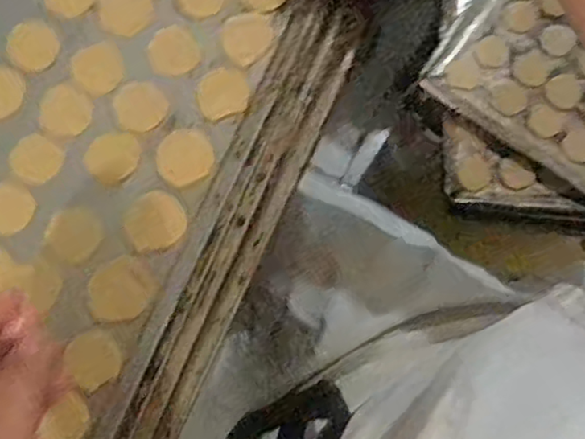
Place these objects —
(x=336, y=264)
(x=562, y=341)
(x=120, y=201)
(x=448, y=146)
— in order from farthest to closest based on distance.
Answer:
(x=448, y=146) > (x=336, y=264) > (x=120, y=201) > (x=562, y=341)

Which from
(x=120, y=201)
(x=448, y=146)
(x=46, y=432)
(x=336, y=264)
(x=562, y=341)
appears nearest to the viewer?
(x=562, y=341)

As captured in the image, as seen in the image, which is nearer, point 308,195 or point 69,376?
point 69,376

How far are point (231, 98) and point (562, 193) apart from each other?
1.152 ft

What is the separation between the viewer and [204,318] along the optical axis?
13.86 inches

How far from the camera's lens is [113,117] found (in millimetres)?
371

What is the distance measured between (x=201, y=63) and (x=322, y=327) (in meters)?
0.238

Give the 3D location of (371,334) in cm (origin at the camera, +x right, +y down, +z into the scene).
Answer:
(6.0, 9.1, 50.0)

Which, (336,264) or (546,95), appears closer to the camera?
(336,264)

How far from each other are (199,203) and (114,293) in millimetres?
70

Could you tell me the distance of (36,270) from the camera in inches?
13.72

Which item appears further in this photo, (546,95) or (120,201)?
(546,95)

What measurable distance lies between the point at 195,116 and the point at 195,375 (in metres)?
0.150

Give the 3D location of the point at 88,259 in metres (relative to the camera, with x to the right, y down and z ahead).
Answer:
(-0.118, 0.023, 0.352)

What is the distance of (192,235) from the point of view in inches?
14.05

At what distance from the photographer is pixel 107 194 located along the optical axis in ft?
1.183

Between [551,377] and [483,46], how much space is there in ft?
1.458

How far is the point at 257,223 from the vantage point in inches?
14.45

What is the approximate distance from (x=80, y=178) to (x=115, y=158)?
2.4 centimetres

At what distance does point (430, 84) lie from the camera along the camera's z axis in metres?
0.600

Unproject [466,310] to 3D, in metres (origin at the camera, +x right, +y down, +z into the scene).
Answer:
(0.129, 0.069, 0.489)

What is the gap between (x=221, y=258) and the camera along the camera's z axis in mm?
358

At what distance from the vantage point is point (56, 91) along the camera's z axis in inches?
14.63
